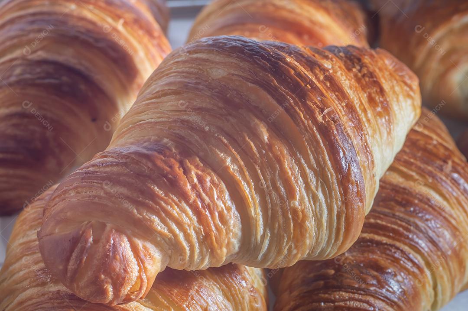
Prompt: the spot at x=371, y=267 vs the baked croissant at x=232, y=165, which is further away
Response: the spot at x=371, y=267

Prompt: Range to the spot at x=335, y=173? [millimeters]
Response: 265 mm

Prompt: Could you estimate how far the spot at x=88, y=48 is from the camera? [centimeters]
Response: 34.5 cm

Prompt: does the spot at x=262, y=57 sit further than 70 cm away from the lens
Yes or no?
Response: no

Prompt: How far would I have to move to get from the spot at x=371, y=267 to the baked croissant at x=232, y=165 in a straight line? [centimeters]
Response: 7.7 cm

